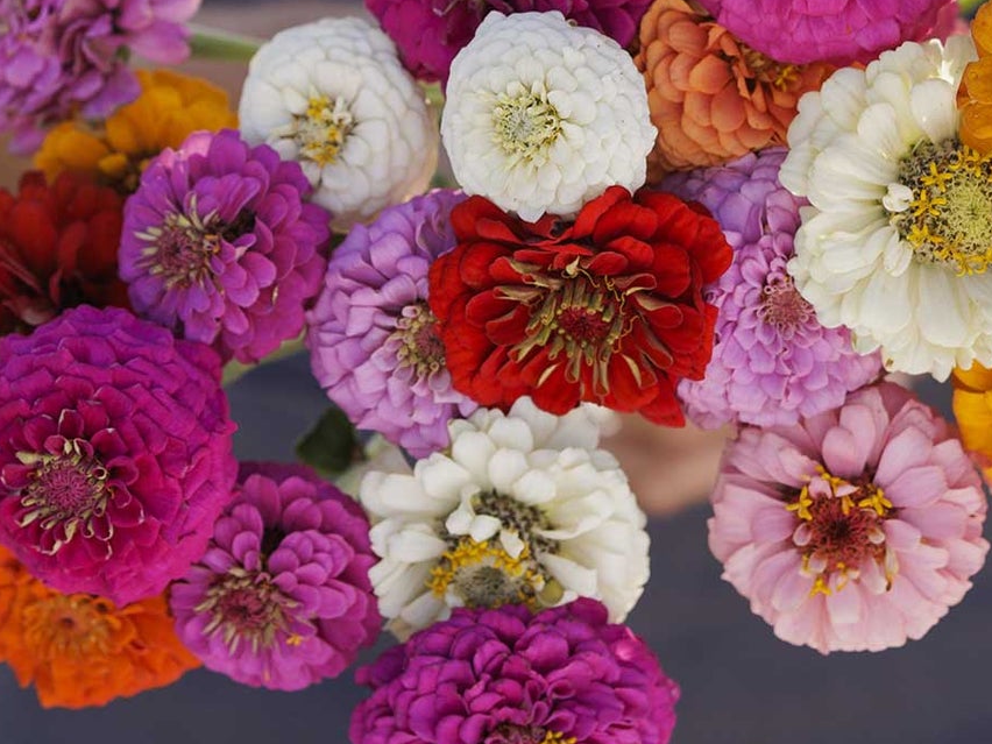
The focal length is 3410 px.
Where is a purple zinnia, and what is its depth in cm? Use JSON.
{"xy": [515, 739], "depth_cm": 69.2}
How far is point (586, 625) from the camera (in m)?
0.708
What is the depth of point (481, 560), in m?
0.711
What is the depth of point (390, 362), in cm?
70.7
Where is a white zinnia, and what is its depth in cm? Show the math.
Location: (913, 215)
Edge pixels: (850, 66), (977, 361)
Size in pixels = √((977 - 850)² + (361 - 66)²) = 321 px
Real size ≈ 6.5 cm
Depth = focal length × real size / size in pixels = 3410 × 6.5 / 321 = 69.0 cm
